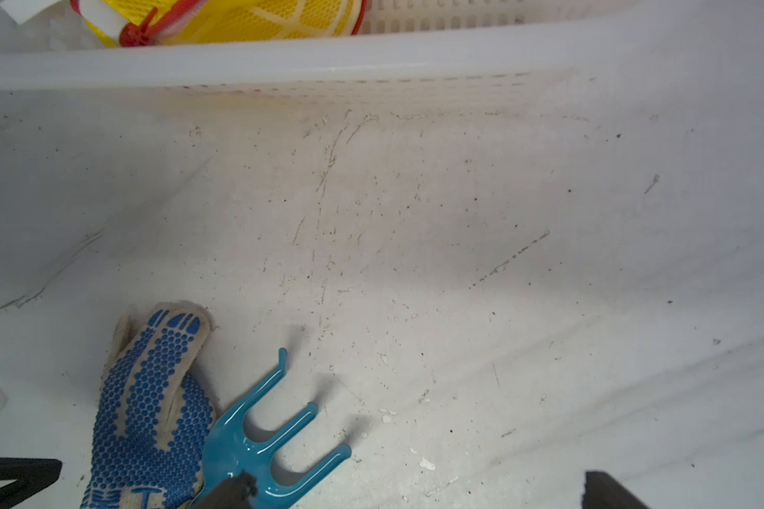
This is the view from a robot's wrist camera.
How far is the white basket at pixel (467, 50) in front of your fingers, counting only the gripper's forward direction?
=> Around 7.7 centimeters
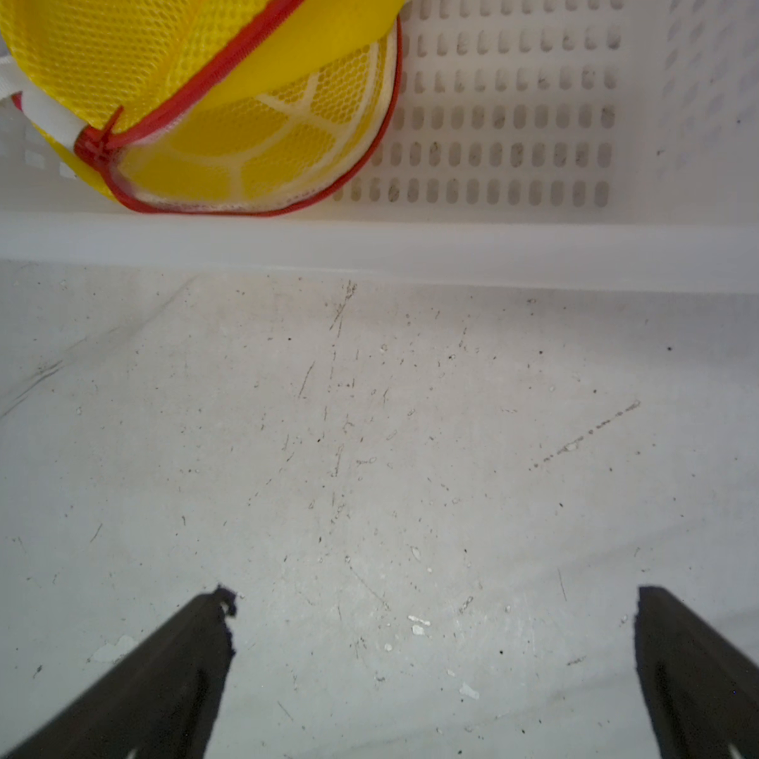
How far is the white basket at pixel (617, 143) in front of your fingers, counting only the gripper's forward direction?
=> Around 15.0 centimeters
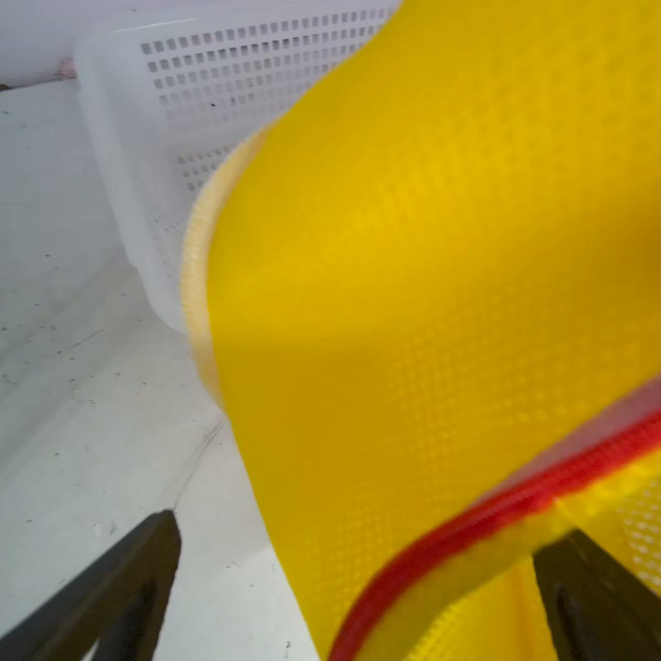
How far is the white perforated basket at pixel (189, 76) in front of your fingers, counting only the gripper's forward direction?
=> Around 36.2 centimeters
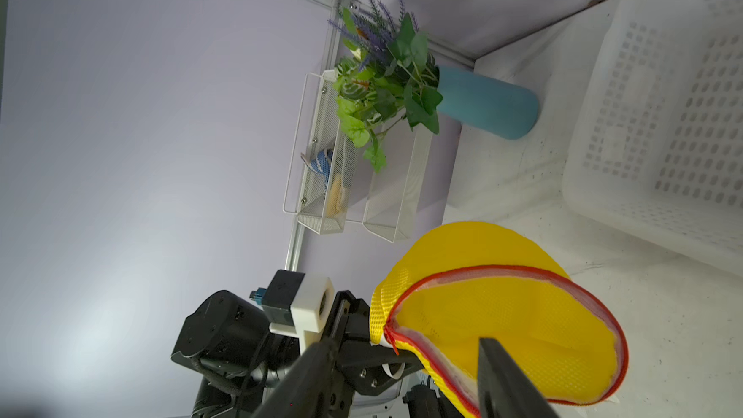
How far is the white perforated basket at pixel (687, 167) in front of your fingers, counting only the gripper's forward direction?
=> Around 24.8 centimeters
